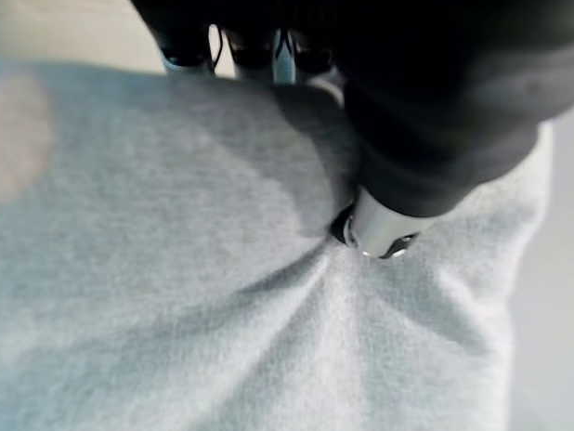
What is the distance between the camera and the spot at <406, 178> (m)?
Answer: I'd say 0.069 meters.
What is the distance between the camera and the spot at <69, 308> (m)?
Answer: I'd say 0.104 meters.
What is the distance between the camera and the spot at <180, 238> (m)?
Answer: I'd say 0.106 meters.
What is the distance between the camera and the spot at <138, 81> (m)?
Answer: I'd say 0.106 meters.
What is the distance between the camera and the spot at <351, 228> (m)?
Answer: I'd say 0.099 meters.
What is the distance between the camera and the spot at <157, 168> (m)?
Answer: I'd say 0.105 meters.
